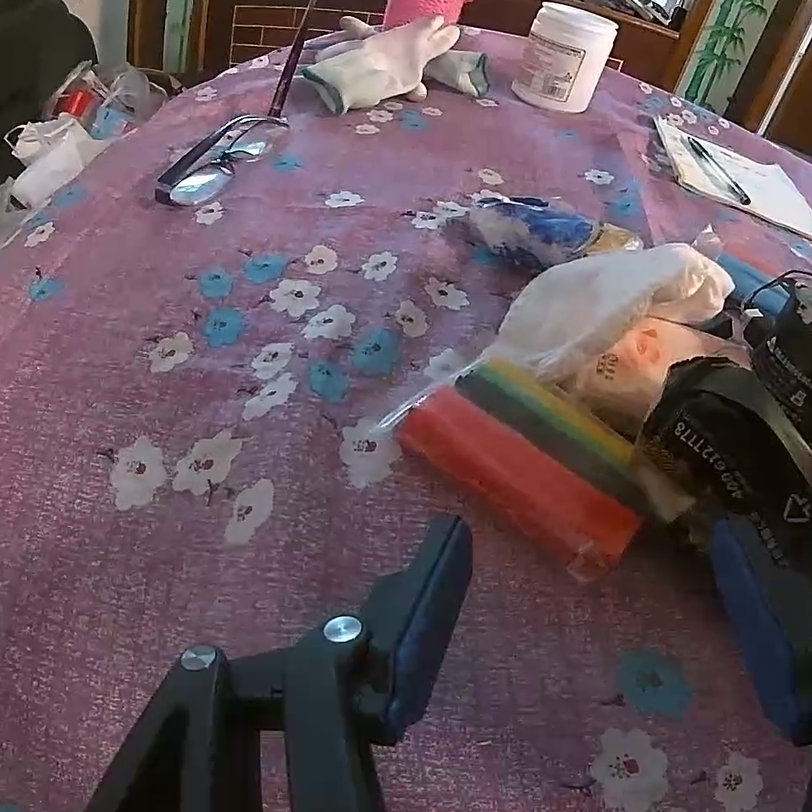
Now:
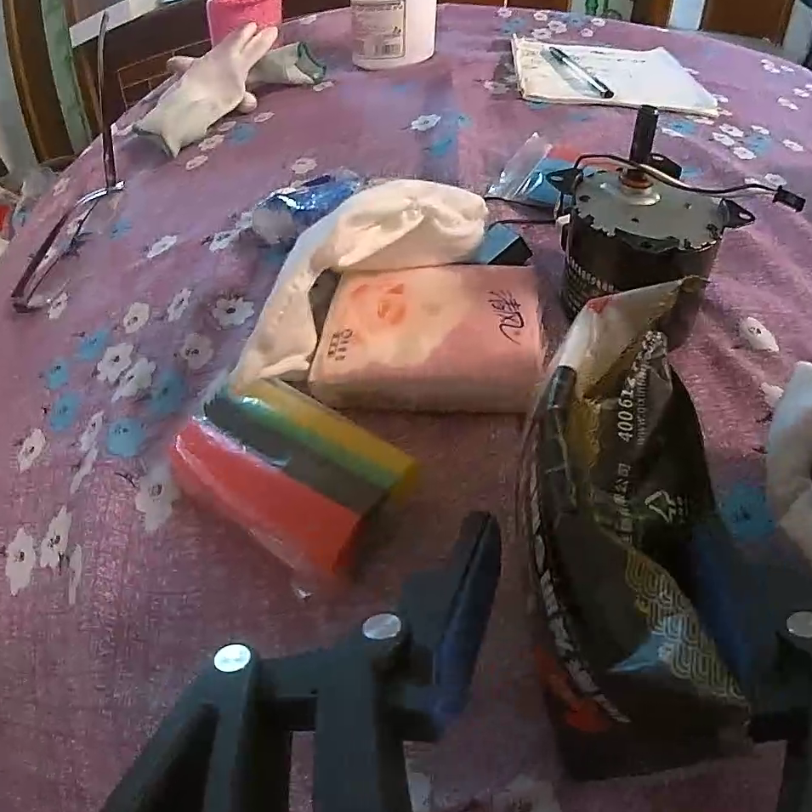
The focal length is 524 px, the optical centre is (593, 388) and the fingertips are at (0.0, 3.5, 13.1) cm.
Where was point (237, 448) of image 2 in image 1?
[513, 434]
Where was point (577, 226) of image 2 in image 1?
[788, 325]
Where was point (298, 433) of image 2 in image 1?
[585, 439]
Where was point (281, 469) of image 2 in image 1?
[569, 468]
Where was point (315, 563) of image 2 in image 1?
[605, 556]
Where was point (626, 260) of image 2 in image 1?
out of view
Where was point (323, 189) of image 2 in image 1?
[551, 214]
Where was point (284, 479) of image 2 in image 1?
[575, 479]
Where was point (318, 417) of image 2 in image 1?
[593, 427]
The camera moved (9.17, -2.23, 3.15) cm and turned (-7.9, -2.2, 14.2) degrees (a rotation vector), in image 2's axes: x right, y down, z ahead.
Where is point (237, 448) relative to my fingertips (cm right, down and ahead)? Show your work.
Same point in image 1: (513, 434)
Lens distortion: too large to triangulate
Depth ≈ 13.5 cm
Right of the camera ≈ -11.1 cm
Down from the camera ≈ 1.9 cm
Offset = (right, down, depth) − fingertips = (-11.1, 1.9, 13.5) − (0.0, 3.5, 13.1) = (-11.1, -1.6, 0.4) cm
Between the fingers? no
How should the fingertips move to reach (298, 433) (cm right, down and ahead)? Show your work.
Same point in image 1: (585, 439)
Lens distortion: too large to triangulate
Depth ≈ 14.3 cm
Right of the camera ≈ -9.1 cm
Down from the camera ≈ 1.4 cm
Offset = (right, down, depth) − fingertips = (-9.1, 1.4, 14.3) − (0.0, 3.5, 13.1) = (-9.1, -2.1, 1.2) cm
Between the fingers? no
